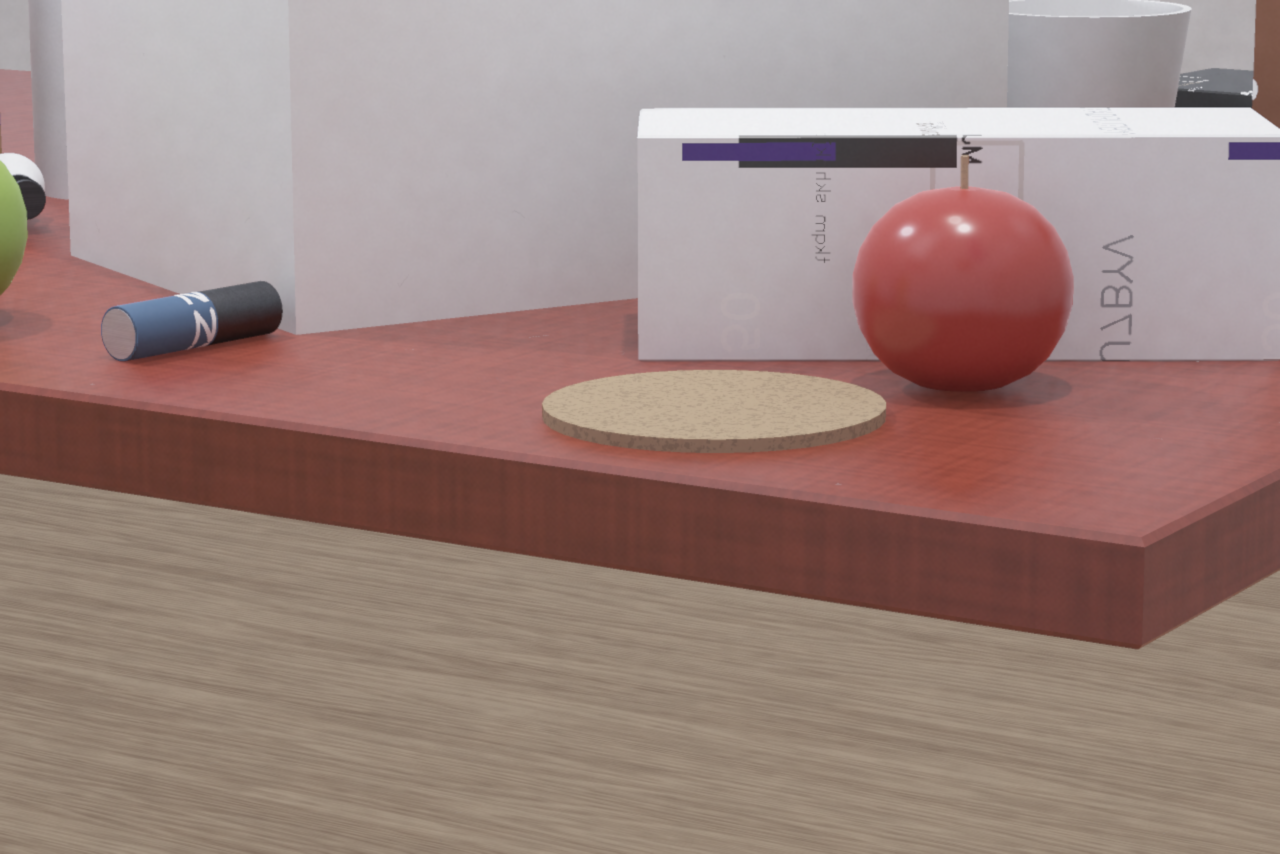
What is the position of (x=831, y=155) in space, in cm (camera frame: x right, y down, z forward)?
(6.1, -8.7, 110.3)

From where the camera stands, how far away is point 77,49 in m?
1.306

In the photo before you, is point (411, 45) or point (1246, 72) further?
point (1246, 72)

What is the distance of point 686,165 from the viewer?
3.623 feet

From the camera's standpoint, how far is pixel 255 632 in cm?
413.2

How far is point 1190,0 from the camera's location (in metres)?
4.503

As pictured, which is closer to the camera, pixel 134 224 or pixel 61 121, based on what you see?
pixel 134 224

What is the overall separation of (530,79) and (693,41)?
2.67 inches

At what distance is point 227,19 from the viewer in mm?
1187

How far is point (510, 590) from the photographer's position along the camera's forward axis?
4322mm

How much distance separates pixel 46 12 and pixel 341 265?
357mm

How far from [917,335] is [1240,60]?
3562 millimetres

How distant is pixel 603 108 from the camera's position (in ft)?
3.987

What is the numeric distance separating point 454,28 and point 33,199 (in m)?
0.275

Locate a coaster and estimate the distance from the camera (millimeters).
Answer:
[714,411], 1021 millimeters

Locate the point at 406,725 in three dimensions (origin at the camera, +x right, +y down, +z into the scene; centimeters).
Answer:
(-25.5, 32.6, 375.8)

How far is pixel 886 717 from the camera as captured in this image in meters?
3.782

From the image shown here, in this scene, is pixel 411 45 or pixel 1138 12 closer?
pixel 411 45
